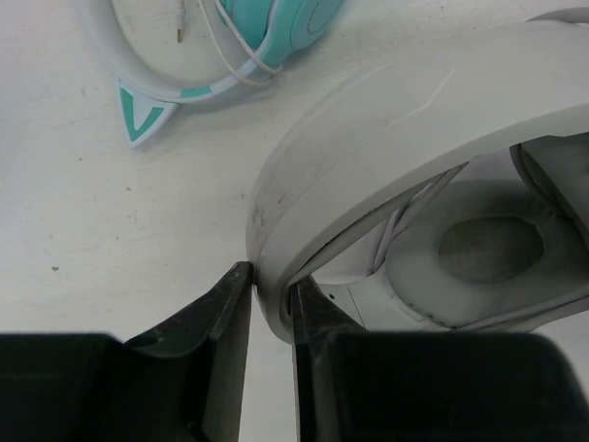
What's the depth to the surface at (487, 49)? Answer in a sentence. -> The distance from the camera to the surface at (487, 49) is 10.2 cm.
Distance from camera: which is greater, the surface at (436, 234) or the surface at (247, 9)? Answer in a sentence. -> In this photo, of the surface at (436, 234) and the surface at (247, 9), the more distant one is the surface at (436, 234).
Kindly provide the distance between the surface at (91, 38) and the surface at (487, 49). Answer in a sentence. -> The estimated distance from the surface at (487, 49) to the surface at (91, 38) is 25.7 cm.
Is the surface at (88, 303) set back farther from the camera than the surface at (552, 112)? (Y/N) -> Y
